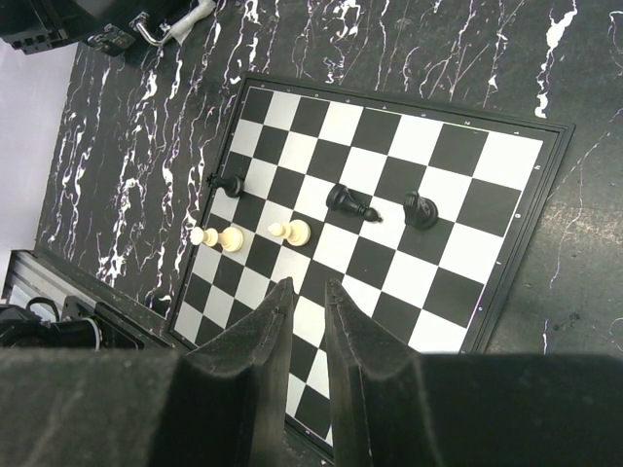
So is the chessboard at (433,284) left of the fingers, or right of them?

right

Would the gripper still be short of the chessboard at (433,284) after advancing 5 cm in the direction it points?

yes

